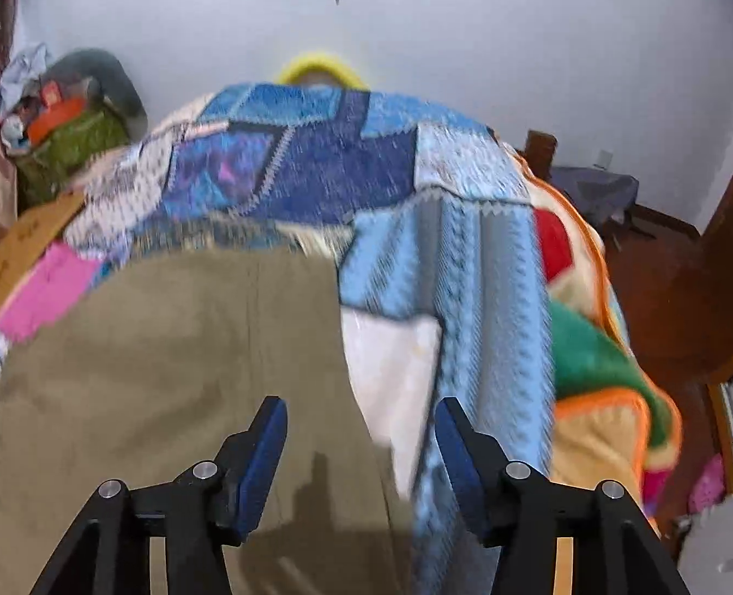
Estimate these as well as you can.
<question>Which has the lower depth value, the point at (237, 182) or the point at (162, 426)?</question>
<answer>The point at (162, 426)</answer>
<question>What's the distance to the point at (204, 98) from the camera position? A rough figure will do.</question>
<answer>0.54 m</answer>
<question>Give the depth of the point at (608, 240) relative to the camera. A rough figure will do.</question>
<answer>1.16 m</answer>
<question>What distance is there between the point at (619, 197) and the point at (160, 97)? A rough figure will do.</question>
<answer>2.01 m</answer>
<question>How far does the point at (619, 197) lie from the point of view of this shot? A rough figure will do.</question>
<answer>1.03 m</answer>
<question>Could you check if the point at (160, 97) is closer to the camera than 0.6 m?</question>
<answer>No</answer>
